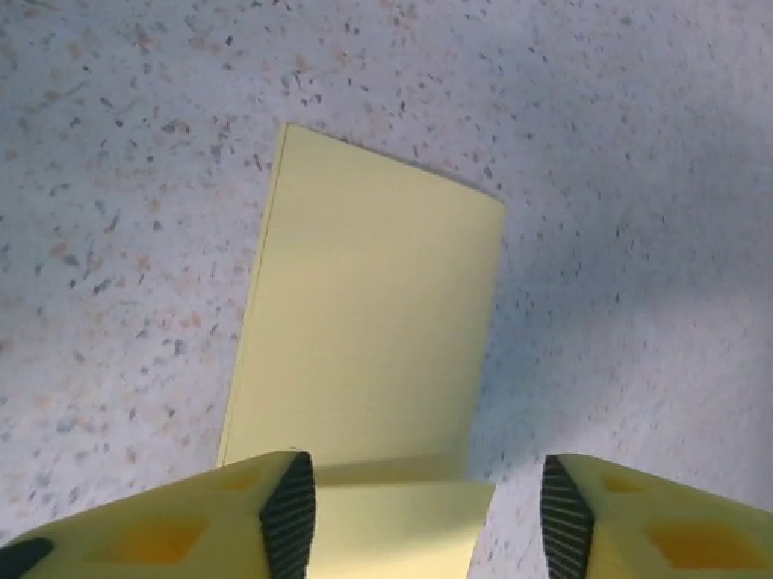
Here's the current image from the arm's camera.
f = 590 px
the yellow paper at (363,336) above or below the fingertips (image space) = above
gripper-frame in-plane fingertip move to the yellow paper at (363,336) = 19 millimetres left; 26 millimetres down
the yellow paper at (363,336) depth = 177 millimetres
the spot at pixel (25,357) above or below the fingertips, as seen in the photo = above
